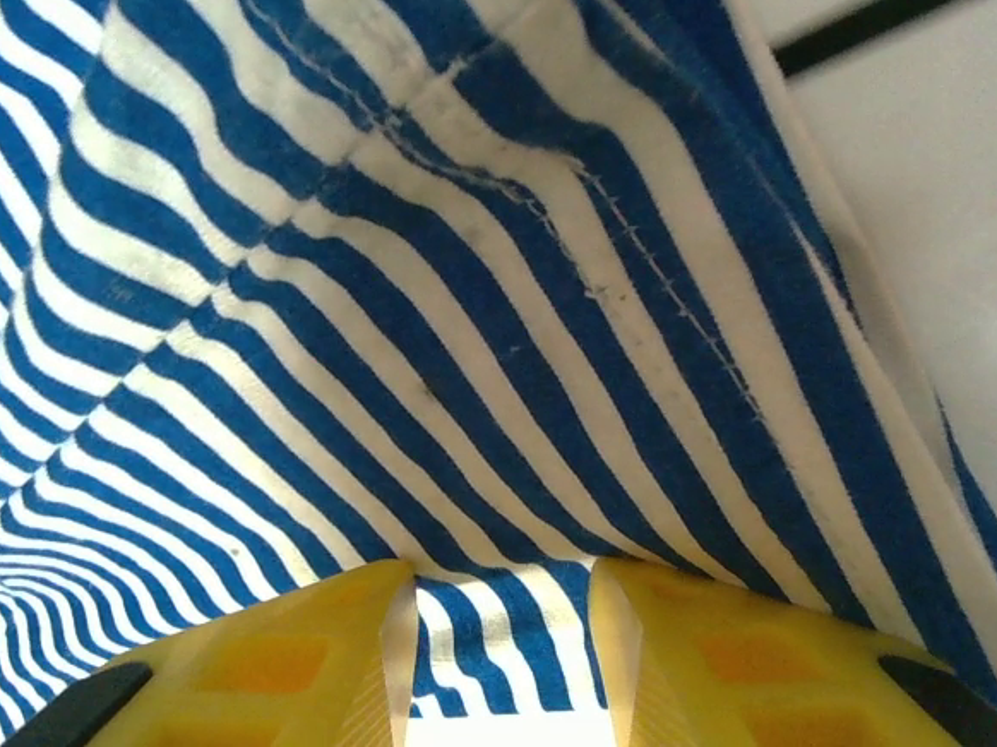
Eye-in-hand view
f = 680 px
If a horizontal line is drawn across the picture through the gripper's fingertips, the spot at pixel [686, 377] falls above it.
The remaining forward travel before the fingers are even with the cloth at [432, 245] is 6mm.
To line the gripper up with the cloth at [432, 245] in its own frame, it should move 9mm to the left and 48mm up.
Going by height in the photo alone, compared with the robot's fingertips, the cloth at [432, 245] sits higher.
